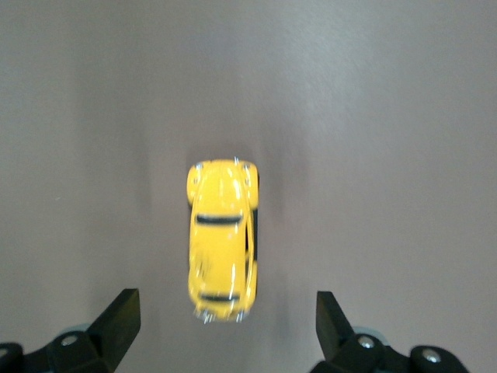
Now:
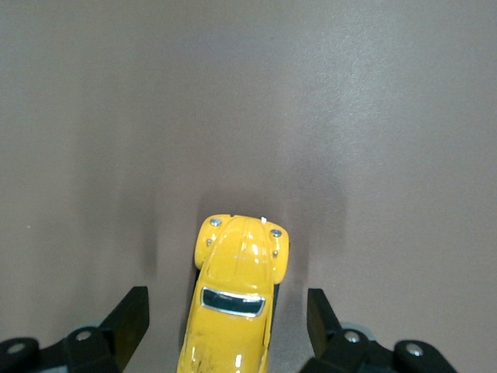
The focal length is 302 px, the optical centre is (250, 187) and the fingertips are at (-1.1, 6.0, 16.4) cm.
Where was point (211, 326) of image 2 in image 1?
[205, 238]
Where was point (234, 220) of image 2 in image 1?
[213, 163]
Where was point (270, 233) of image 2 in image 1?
[242, 168]
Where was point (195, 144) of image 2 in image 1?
[175, 111]
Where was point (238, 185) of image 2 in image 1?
[214, 138]
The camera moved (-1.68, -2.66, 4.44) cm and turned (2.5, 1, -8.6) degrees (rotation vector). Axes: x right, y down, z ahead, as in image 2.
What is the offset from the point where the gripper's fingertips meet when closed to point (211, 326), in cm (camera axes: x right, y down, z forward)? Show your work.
Match in image 1: (205, 238)
Lens distortion: small
Without the rotation = (205, 238) rotated by (-2.5, -1, 8.6) degrees = (191, 244)
Disparity in y = 244 - 326 = -82 px
Pixels from centre = 244 - 187 = 57 px
Depth = (focal length * move down - pixels from centre * move ahead) / disparity = (302 * (-2.66) - 57 * 4.44) / (-82) = (-803.32 - 253.08) / (-82) = -1056.4 / (-82) = 12.9 cm
Right of the camera = (x - centre x) * depth / focal length = (211 - 250) * 12.9 / 302 = -1.7 cm
Down from the camera = (y - centre y) * depth / focal length = (326 - 187) * 12.9 / 302 = 5.9 cm
From the fingertips = (right, down, depth) - fingertips = (-1.7, 5.9, 12.9) - (-1.1, 6.0, 16.4) = (-0.6, -0.1, -3.5) cm
Between the fingers? maybe
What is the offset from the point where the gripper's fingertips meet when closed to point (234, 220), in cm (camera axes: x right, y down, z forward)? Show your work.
Match in image 1: (213, 163)
Lens distortion: small
Without the rotation = (213, 163) rotated by (-2.5, -1, 8.6) degrees = (211, 170)
Disparity in y = 170 - 220 = -50 px
Pixels from centre = 170 - 187 = -17 px
Depth = (focal length * move down - pixels from centre * move ahead) / disparity = (302 * (-2.66) - (-17) * 4.44) / (-50) = (-803.32 - (-75.48)) / (-50) = -727.84 / (-50) = 14.6 cm
Right of the camera = (x - centre x) * depth / focal length = (234 - 250) * 14.6 / 302 = -0.8 cm
Down from the camera = (y - centre y) * depth / focal length = (220 - 187) * 14.6 / 302 = 1.6 cm
From the fingertips = (right, down, depth) - fingertips = (-0.8, 1.6, 14.6) - (-1.1, 6.0, 16.4) = (0.3, -4.4, -1.8) cm
Between the fingers? no
